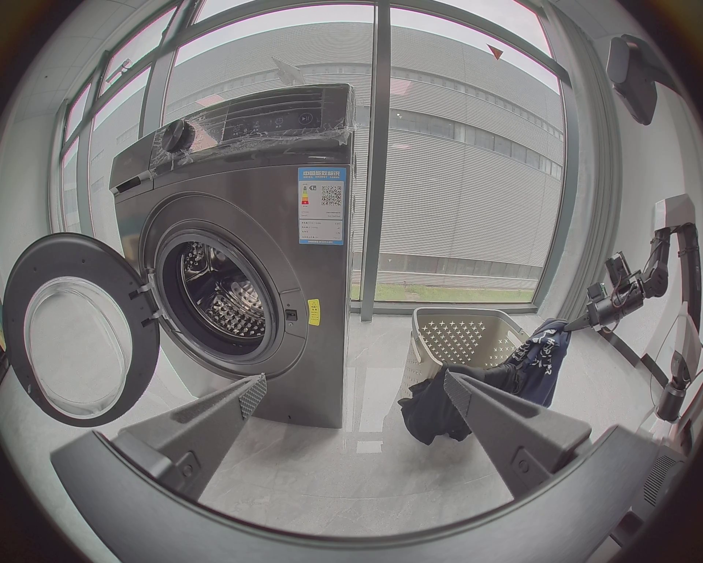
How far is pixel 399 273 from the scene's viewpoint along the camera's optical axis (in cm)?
115.0

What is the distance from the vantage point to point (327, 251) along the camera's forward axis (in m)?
0.281

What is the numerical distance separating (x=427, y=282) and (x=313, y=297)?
1.023 meters

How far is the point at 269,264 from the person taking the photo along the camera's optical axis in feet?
0.987

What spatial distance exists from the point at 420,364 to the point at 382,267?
73.4cm

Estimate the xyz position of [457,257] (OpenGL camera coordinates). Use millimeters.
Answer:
(674, 152, -1099)

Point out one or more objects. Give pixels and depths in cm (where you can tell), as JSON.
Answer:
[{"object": "washing machine", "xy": [248, 242], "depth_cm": 28.6}, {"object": "black garment", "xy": [432, 411], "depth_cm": 37.9}, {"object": "beige laundry basket", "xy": [457, 330], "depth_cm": 61.9}, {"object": "navy blue garment", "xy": [541, 359]}]

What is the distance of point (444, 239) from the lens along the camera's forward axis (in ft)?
3.452

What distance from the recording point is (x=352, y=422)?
1.830 ft

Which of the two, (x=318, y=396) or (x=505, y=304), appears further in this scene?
(x=505, y=304)

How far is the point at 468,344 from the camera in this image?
0.641 m

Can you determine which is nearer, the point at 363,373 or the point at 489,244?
the point at 363,373

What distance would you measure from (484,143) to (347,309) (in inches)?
48.48

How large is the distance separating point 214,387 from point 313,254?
22.28 inches

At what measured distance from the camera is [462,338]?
63.3 cm

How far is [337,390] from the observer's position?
1.382 ft

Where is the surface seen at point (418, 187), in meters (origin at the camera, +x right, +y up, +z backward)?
(0.366, 0.505, -0.932)

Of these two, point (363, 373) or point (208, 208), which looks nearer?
point (208, 208)
